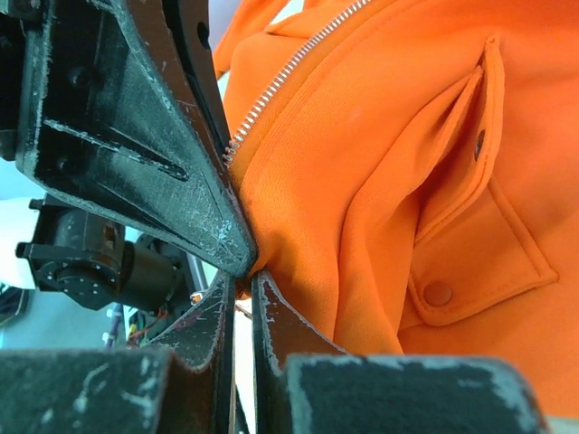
- What distance is pixel column 436, row 298 from the camera at? I need it in centimeters.
= 22.9
- Tell me how far into the scene pixel column 146, row 174 sits, measured from the camera. I need it in centimeters.
= 12.5
- How far are pixel column 146, row 174 and pixel column 363, row 133 from each other? I need it in centimeters.
= 7.9
- Camera-to-pixel column 150, row 320 range? I need it in centimeters.
= 40.1
- Depth-wise, which is further back, pixel column 74, row 108 or pixel column 363, row 133?
= pixel column 363, row 133
- is pixel column 479, row 333 behind pixel column 239, row 390 depth-wise
(yes/no)
= Yes.
- Measure pixel column 239, row 390 to pixel column 479, row 333, straight line. I need it in centimeters.
= 16.0
- What distance is there between pixel column 150, row 320 and pixel column 74, row 108? I need it in centimeters.
= 32.2
